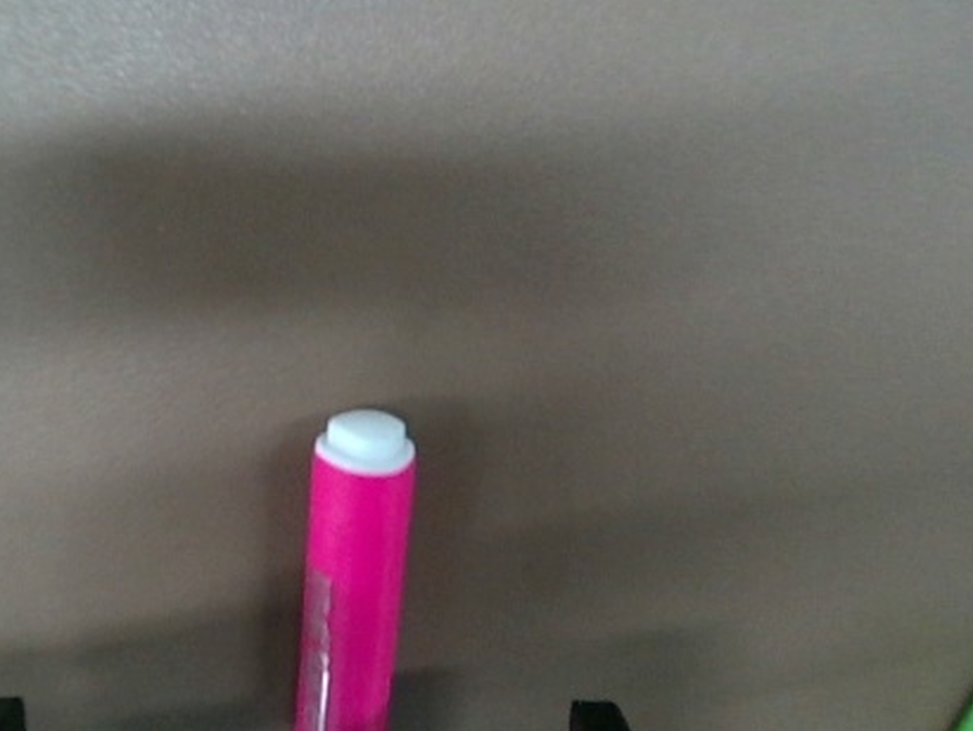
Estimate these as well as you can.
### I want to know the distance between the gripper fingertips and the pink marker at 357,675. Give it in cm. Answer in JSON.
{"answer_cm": 2.4}

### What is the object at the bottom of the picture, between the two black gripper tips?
It is a pink marker with a white end.

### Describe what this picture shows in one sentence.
A pink marker with a white end lies on a plain, shadowed surface, with black gripper tips at the bottom edge and a bit of something green in the corner.

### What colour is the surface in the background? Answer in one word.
Gray

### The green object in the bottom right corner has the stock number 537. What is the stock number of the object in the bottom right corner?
Stock number 537

